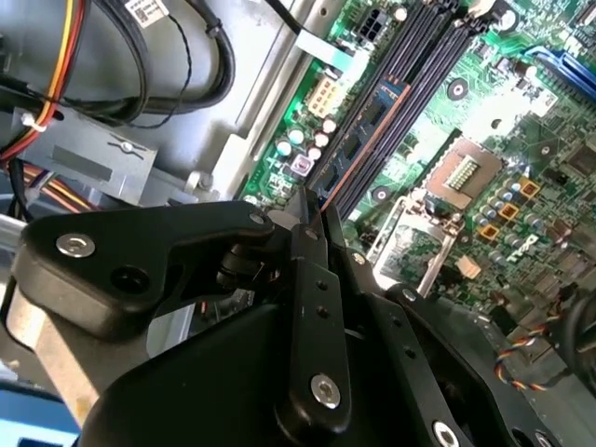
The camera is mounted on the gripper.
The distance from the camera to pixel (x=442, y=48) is 191 millimetres.
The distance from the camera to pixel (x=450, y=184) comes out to 239 millimetres.
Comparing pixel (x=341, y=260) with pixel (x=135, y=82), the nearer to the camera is pixel (x=341, y=260).
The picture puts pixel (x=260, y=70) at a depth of 211 millimetres.
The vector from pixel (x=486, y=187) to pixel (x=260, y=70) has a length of 162 millimetres.
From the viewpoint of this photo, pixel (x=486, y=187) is 241 millimetres away.
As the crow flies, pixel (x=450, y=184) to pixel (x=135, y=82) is 201 millimetres.
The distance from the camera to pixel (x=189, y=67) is 203 millimetres.
